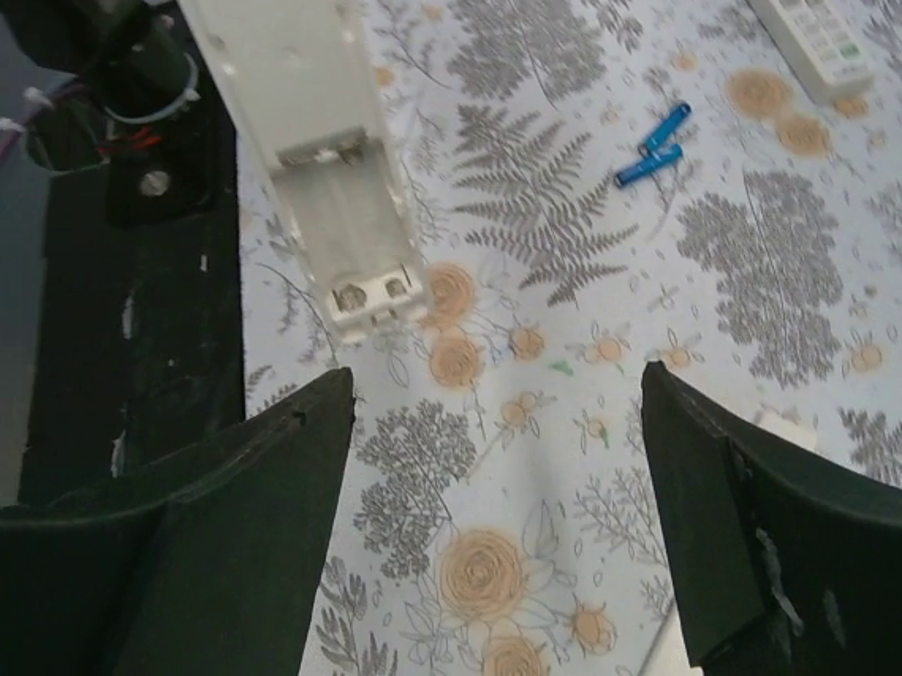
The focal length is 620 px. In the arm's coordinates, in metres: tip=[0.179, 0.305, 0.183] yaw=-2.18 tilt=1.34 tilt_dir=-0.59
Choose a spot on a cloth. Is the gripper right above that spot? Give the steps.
Cloth: at (497, 470)
Spot straight below the gripper: (531, 499)
Offset right in the picture ~ -0.016 m
Offset up in the picture ~ 0.014 m
Picture right, in the arm's axes = (cos(yaw), sin(yaw)) = (cos(-2.18), sin(-2.18)) = (-0.572, -0.820)
Picture up, in the arm's axes = (-sin(yaw), cos(yaw)) = (0.820, -0.572)
Move = offset right * picture right + offset up * picture up = -0.016 * (-0.572, -0.820) + 0.014 * (0.820, -0.572) = (0.021, 0.005) m
Target = tip + move = (0.179, 0.305) + (0.021, 0.005) = (0.200, 0.310) m
Length of the move = sqrt(0.021**2 + 0.005**2) = 0.022 m
Lined up (within 0.02 m)? 0.022 >= 0.02, so no
